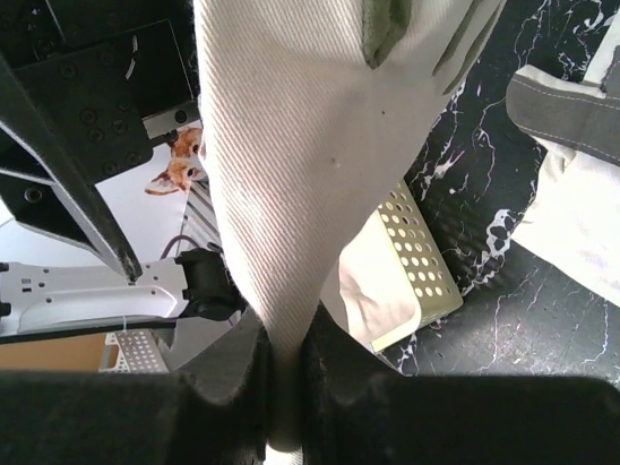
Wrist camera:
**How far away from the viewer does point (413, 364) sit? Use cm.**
about 46.4 cm

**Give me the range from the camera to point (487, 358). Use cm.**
about 40.2 cm

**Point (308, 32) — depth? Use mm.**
about 85 mm

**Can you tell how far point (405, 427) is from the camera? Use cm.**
about 3.1 cm

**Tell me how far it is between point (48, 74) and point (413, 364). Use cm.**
about 41.7 cm

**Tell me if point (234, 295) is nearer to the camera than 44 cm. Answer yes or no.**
no

